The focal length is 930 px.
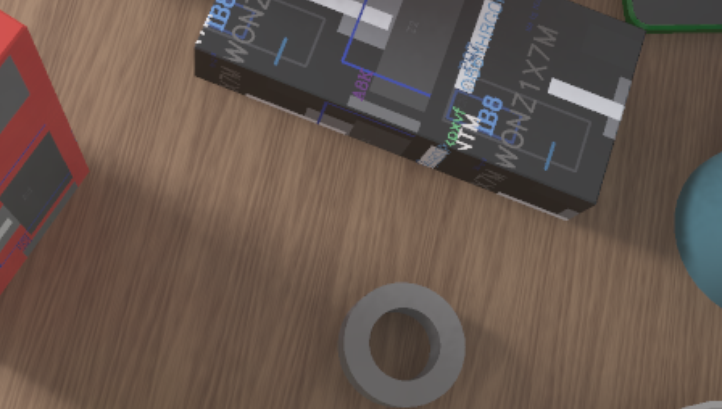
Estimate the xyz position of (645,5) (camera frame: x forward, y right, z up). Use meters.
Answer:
(0.487, 0.145, 0.102)

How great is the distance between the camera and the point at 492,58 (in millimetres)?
434

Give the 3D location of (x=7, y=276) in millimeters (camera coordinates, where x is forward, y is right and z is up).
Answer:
(400, -156, -32)

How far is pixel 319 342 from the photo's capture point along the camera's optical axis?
428 mm

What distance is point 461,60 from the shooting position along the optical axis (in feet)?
1.416

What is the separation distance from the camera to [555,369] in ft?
1.458

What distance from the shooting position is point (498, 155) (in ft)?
1.391

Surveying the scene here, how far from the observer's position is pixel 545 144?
0.429 metres

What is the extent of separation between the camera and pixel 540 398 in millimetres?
440

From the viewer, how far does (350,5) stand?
0.428m

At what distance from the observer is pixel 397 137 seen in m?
0.432
